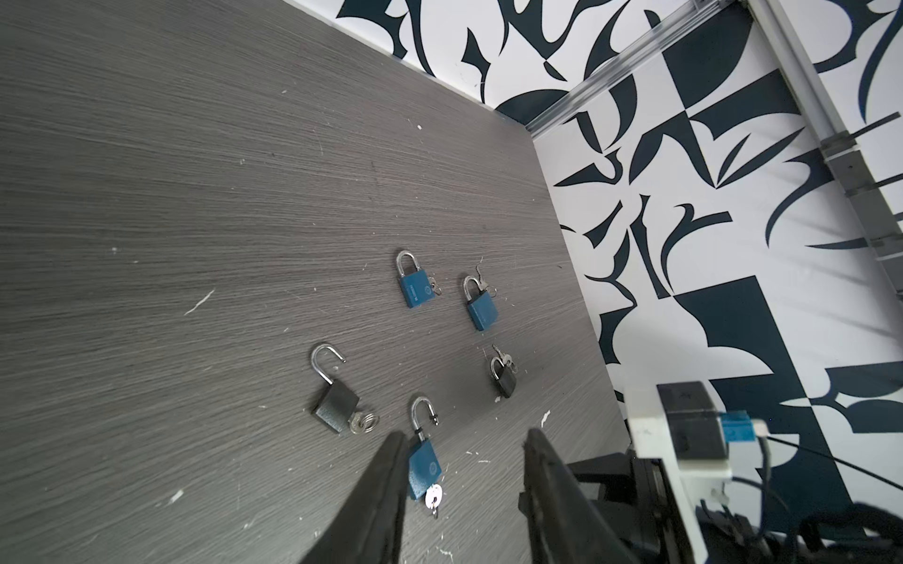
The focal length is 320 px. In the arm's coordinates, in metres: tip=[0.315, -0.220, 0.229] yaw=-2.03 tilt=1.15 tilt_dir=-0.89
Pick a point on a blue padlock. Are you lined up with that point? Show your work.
Blue padlock: pixel (481, 308)
Spot straight below the gripper: (255, 458)
Gap right in the image ≈ 0.227 m
Gap up in the image ≈ 0.169 m
Image right, in the arm's axes = (cos(yaw), sin(yaw)) = (cos(-2.03), sin(-2.03)) = (-0.443, -0.896)
Image up, in the arm's axes = (-sin(yaw), cos(yaw)) = (0.896, -0.443)
Move = gap right × image right + gap up × image up = 0.227 × (-0.443, -0.896) + 0.169 × (0.896, -0.443) = (0.051, -0.278) m
Target = tip + move = (0.315, -0.220) + (0.051, -0.278) = (0.366, -0.498) m
Distance to move = √(0.051² + (-0.278)²) = 0.283 m
Lined up (within 0.02 m)? 0.283 ≥ 0.02, so no
